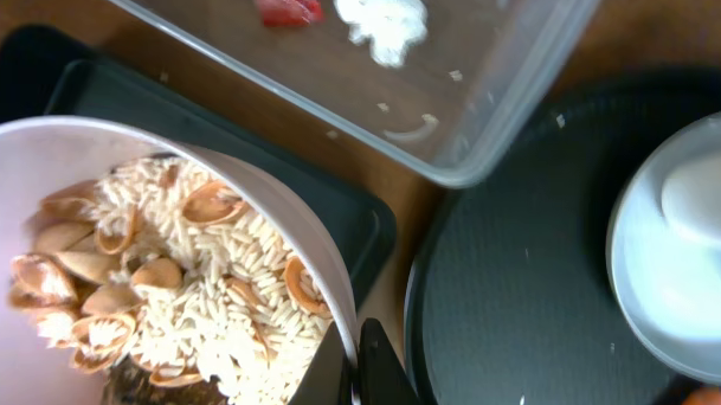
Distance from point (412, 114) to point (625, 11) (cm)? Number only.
17.0
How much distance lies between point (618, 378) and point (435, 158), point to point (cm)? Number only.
21.6
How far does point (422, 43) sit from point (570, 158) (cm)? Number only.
13.4
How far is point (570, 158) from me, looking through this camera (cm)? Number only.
27.6
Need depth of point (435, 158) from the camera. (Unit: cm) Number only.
27.6
